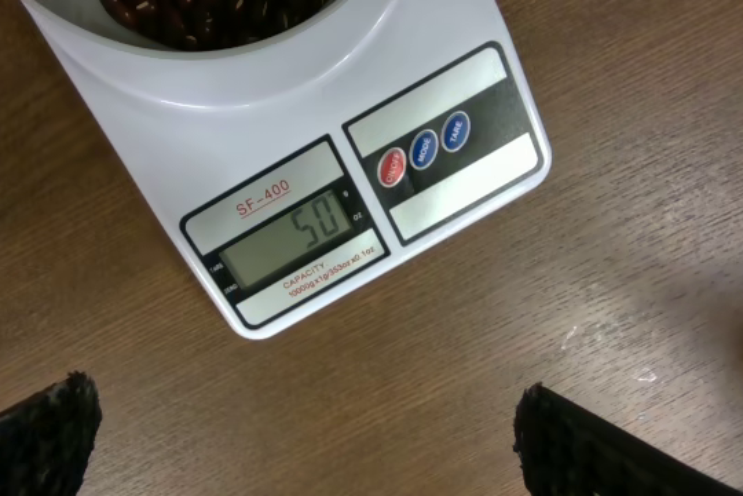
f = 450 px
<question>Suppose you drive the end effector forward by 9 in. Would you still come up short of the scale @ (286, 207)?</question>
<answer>No.</answer>
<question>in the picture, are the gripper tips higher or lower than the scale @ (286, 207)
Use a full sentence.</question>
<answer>In the picture, the gripper tips appear lower than the scale @ (286, 207).</answer>
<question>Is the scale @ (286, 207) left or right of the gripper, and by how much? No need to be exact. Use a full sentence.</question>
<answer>In the left-right direction, the scale @ (286, 207) is displaced from the claw by 1 cm to the left.</answer>
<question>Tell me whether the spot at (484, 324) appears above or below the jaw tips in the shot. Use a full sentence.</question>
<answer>The spot at (484, 324) appears above the jaw tips in the shot.</answer>
